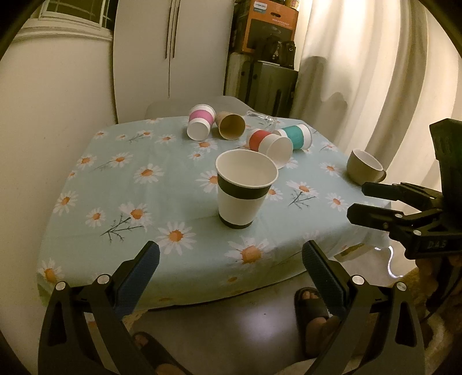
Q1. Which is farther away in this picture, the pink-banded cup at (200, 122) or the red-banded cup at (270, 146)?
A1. pink-banded cup

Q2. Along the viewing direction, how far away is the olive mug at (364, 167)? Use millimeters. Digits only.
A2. 337

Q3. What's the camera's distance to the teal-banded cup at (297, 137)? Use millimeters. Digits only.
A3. 406

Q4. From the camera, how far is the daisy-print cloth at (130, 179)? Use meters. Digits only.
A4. 0.295

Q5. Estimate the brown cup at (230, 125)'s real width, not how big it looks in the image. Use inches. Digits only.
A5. 2.8

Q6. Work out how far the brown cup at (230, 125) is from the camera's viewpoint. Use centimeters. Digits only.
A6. 43.4

